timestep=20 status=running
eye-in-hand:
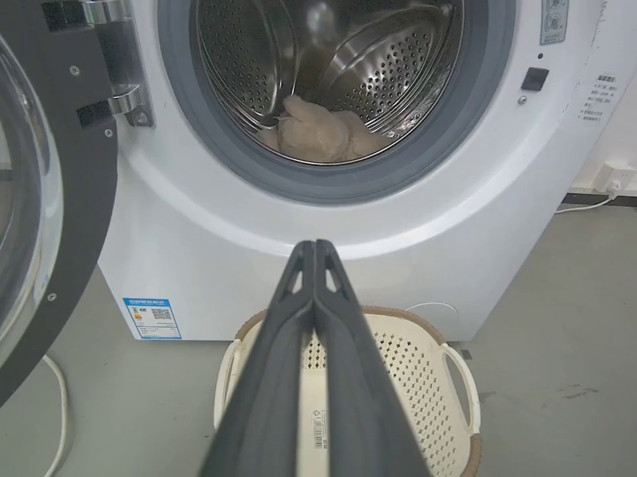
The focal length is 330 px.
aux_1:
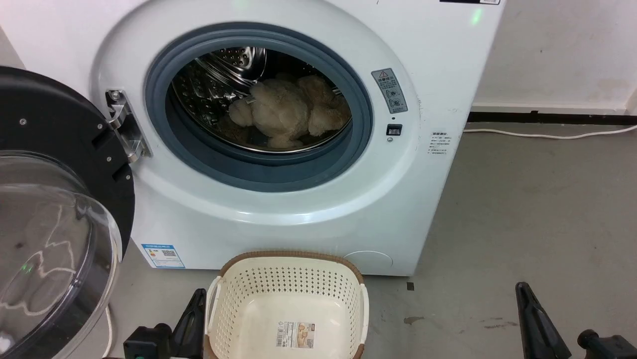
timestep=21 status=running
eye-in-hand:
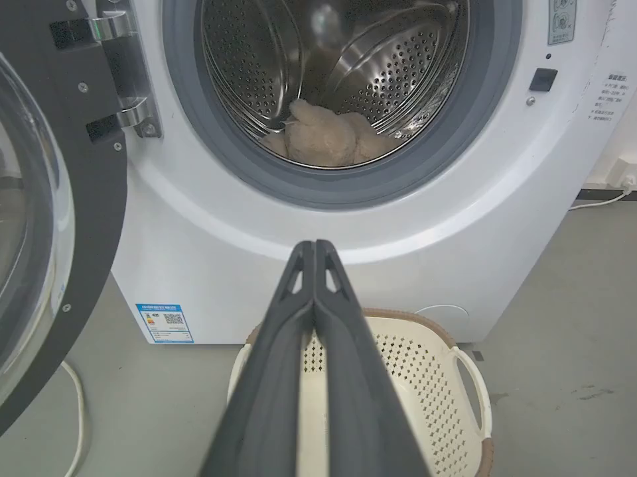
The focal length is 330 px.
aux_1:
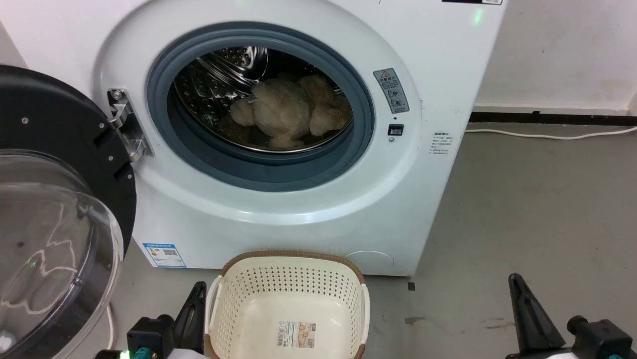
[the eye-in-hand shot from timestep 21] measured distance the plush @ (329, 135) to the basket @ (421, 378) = 16.9 in
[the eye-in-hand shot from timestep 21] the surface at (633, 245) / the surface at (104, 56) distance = 48.9 in
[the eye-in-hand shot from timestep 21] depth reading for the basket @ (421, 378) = 20.5 in
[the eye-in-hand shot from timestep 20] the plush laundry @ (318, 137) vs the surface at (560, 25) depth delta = 10.0 in
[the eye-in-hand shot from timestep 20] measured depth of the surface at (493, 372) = 23.2 in
